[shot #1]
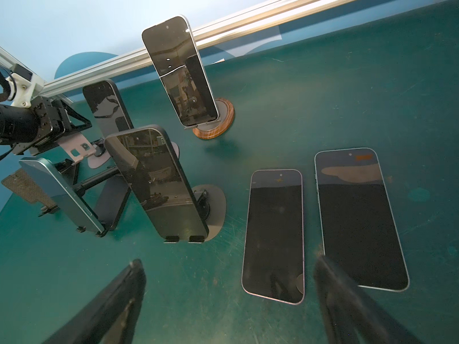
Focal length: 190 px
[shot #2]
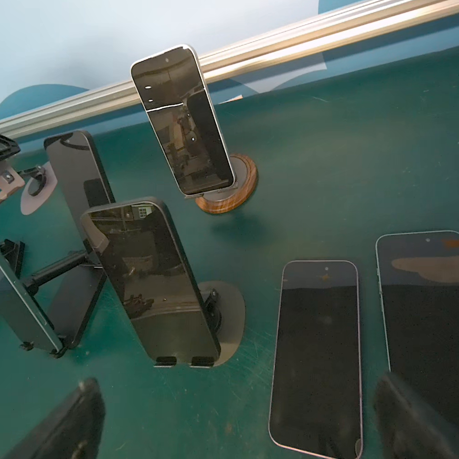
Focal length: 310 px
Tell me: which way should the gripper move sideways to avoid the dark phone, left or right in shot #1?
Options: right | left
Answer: right
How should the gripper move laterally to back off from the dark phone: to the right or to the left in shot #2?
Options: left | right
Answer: right
